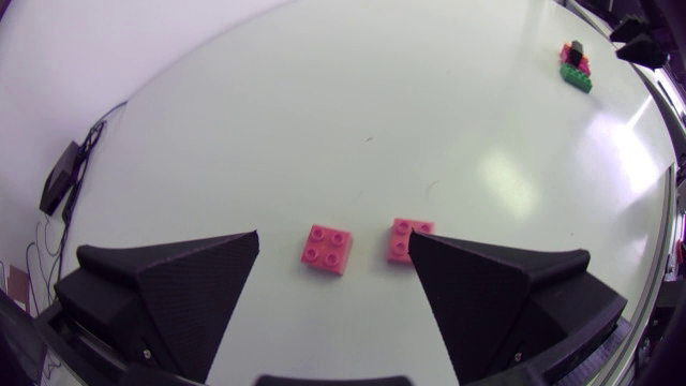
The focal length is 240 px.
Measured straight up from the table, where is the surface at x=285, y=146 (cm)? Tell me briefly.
It's 0.0 centimetres up.

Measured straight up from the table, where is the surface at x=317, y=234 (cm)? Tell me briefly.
It's 1.8 centimetres up.

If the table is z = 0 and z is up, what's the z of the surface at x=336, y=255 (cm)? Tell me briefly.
Its height is 1.8 centimetres.

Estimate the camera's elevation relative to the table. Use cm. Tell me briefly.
The camera is at 19.6 centimetres.

